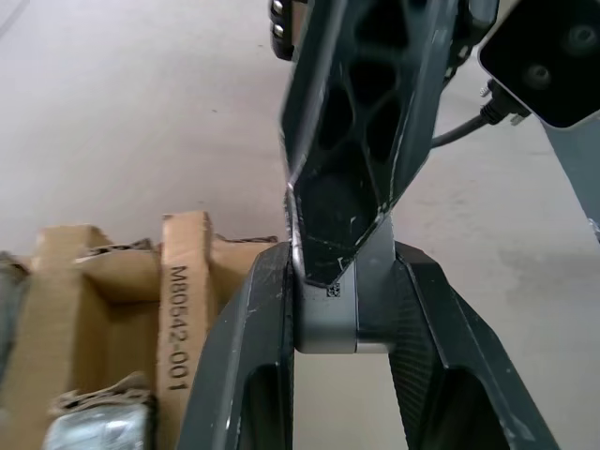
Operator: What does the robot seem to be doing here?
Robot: Gripping a small grey object
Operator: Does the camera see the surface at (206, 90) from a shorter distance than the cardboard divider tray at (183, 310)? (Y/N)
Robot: N.
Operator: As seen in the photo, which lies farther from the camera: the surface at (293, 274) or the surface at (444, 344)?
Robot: Farther: the surface at (293, 274)
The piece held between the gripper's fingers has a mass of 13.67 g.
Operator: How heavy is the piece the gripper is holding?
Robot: The piece in the gripper has a mass of 13.67 g.
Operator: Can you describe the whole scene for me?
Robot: A dark gripper reaches over a pale, flat surface and holds a small, smooth grey piece between its fingers. A cardboard container with compartments sits at the lower left, with a shiny silvery item in one of them. At the upper right there is a black device with a cable.
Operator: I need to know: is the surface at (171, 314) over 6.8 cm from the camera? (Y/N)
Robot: Y.
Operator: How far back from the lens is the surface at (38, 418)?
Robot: It's roughly 10.7 cm from the lens.
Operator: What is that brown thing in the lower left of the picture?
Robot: A cardboard box with dividers
